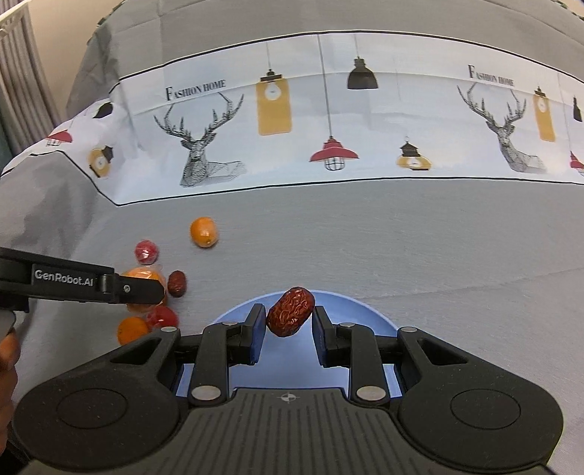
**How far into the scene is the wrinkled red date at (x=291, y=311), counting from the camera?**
0.143m

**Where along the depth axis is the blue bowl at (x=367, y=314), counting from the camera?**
0.225m

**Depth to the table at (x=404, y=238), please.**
0.314m

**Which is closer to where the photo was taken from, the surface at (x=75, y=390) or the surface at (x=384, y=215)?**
The surface at (x=75, y=390)

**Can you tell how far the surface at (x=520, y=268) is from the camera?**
0.250m

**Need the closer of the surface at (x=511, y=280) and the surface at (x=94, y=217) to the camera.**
The surface at (x=511, y=280)

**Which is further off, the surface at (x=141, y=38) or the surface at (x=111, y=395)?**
The surface at (x=141, y=38)

